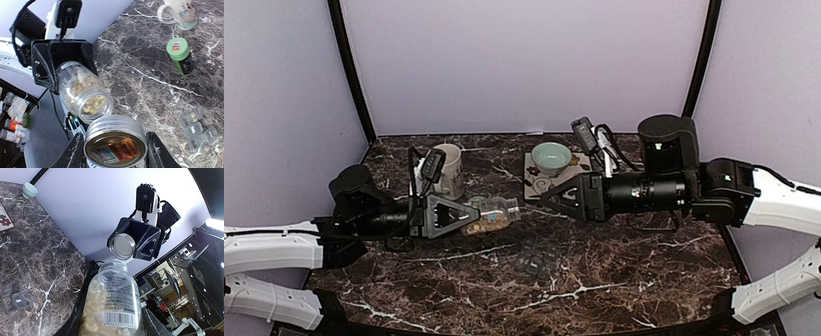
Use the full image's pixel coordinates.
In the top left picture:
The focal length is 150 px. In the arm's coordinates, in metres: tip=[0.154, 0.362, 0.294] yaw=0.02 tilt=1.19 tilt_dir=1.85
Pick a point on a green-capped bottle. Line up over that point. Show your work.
Green-capped bottle: pixel (179, 56)
Spot straight below the gripper: (115, 139)
Gap right in the image ≈ 0.045 m
Gap up in the image ≈ 0.188 m
Image right, in the arm's axes = (cos(yaw), sin(yaw)) = (cos(0.02), sin(0.02)) = (1.000, 0.020)
Image up, in the arm's axes = (-sin(yaw), cos(yaw)) = (-0.020, 1.000)
Move = gap right · image right + gap up · image up = 0.045 · (1.000, 0.020) + 0.188 · (-0.020, 1.000) = (0.041, 0.189) m
New position = tip + move = (0.154, 0.362) + (0.041, 0.189) = (0.195, 0.551) m
Length of the move = √(0.041² + 0.189²) = 0.193 m
Lined up before moving (within 0.02 m)? 0.193 ≥ 0.02, so no
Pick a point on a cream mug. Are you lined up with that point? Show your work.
Cream mug: pixel (178, 3)
Spot straight below the gripper: (115, 139)
Gap right in the image ≈ 0.095 m
Gap up in the image ≈ 0.333 m
Image right, in the arm's axes = (cos(yaw), sin(yaw)) = (cos(0.02), sin(0.02)) = (1.000, 0.020)
Image up, in the arm's axes = (-sin(yaw), cos(yaw)) = (-0.020, 1.000)
Move = gap right · image right + gap up · image up = 0.095 · (1.000, 0.020) + 0.333 · (-0.020, 1.000) = (0.088, 0.335) m
New position = tip + move = (0.154, 0.362) + (0.088, 0.335) = (0.242, 0.697) m
Length of the move = √(0.088² + 0.335²) = 0.346 m
Lined up (within 0.02 m)? 0.346 ≥ 0.02, so no
